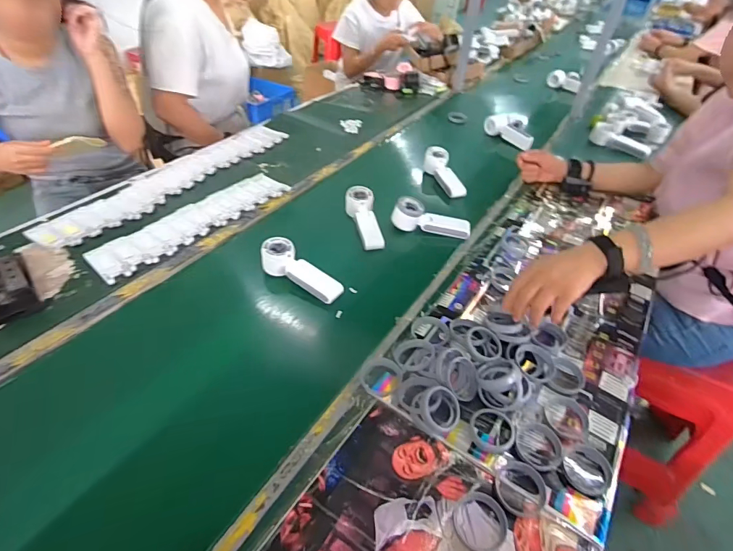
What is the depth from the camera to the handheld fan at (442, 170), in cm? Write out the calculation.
Edge pixels: (428, 147), (454, 198)
True size parallel to the image plane ≈ 14.6 cm
Size in the image = √((454 - 428)² + (198 - 147)²) = 57 px
Focal length ≈ 410 px
Distance from the camera = focal length · true size / size in the image = 410 · 14.6 / 57 = 105.0 cm
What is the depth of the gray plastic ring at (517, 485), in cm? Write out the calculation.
Edge pixels: (519, 461), (519, 516)
True size parallel to the image plane ≈ 6.7 cm
Size in the image = 516 - 461 = 55 px
Distance from the camera = focal length · true size / size in the image = 410 · 6.7 / 55 = 49.9 cm
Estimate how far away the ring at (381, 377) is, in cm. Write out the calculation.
Edge pixels: (360, 377), (402, 377)
True size parallel to the image plane ≈ 6.0 cm
Size in the image = 402 - 360 = 42 px
Distance from the camera = focal length · true size / size in the image = 410 · 6.0 / 42 = 58.6 cm
